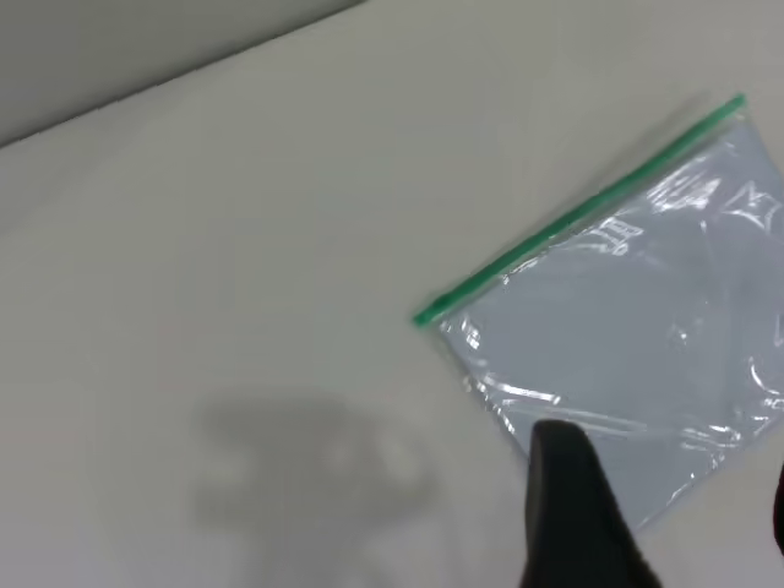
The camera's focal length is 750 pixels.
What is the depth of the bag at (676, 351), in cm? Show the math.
Actual size ≈ 23.0 cm
Edge pixels: (577, 206), (741, 446)
Size in the image = √((741 − 577)² + (446 − 206)²) = 291 px
Depth = focal length × actual size / size in the image = 750 × 23.0 / 291 = 59.3 cm
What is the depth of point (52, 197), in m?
0.592
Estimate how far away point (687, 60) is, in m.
0.662
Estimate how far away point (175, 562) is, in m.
0.551
